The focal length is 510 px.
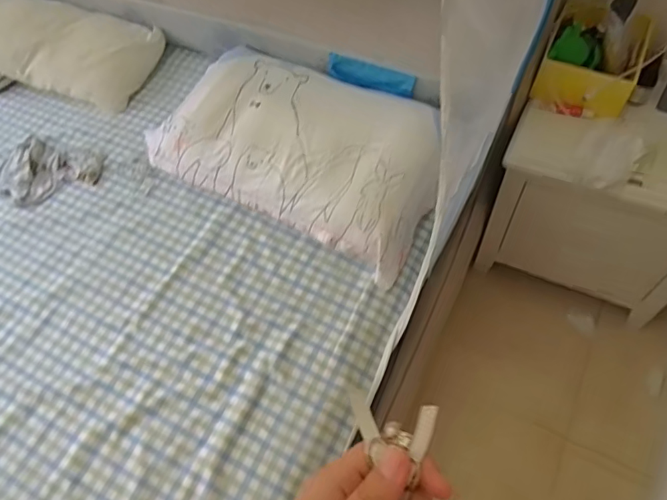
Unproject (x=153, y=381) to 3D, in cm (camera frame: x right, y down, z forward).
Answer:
(-32.5, 23.7, 91.1)

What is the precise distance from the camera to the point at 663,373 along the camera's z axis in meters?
1.23

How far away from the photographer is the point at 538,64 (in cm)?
109.9

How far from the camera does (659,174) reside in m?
1.05

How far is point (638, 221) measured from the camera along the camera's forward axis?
135.0 centimetres

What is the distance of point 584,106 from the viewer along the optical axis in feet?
3.55

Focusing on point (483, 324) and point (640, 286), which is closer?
point (640, 286)

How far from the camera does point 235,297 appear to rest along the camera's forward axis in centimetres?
99.3

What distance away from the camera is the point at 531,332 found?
1446 millimetres

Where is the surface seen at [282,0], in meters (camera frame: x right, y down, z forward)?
(-0.130, -0.639, 1.305)

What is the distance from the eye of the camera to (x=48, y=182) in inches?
44.91

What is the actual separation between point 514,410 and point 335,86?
39.17 inches

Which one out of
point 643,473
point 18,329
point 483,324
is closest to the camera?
point 18,329

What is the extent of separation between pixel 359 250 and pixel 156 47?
771mm

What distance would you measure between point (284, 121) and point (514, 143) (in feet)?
1.60

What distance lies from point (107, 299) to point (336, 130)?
1.876 feet

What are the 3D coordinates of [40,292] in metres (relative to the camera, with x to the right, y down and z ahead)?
(-0.592, 0.085, 1.017)

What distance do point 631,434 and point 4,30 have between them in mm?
1819

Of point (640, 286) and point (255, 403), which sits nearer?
point (255, 403)

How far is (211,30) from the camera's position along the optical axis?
1.28 metres

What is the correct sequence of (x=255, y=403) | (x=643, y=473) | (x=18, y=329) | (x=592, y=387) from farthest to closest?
(x=592, y=387)
(x=643, y=473)
(x=18, y=329)
(x=255, y=403)

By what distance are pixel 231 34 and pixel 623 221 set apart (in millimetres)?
1135
